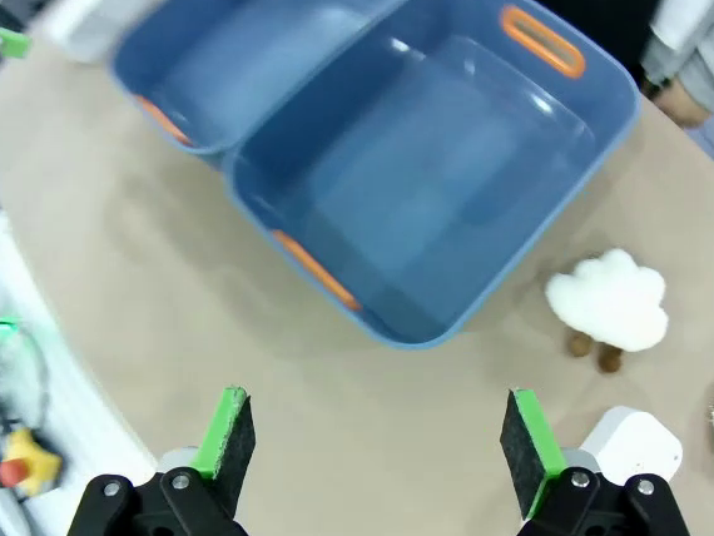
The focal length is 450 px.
Say which is nearer to the lens: the spot at (385,304) or the spot at (236,49).
the spot at (385,304)

Say which is nearer to the lens: the spot at (357,313) or the spot at (127,15).
the spot at (357,313)

Range to the spot at (467,504)?
0.327m

How far is the spot at (264,428) from where the picture was taken?
0.367m

What distance is the spot at (600,259) from the camera at?
0.322m

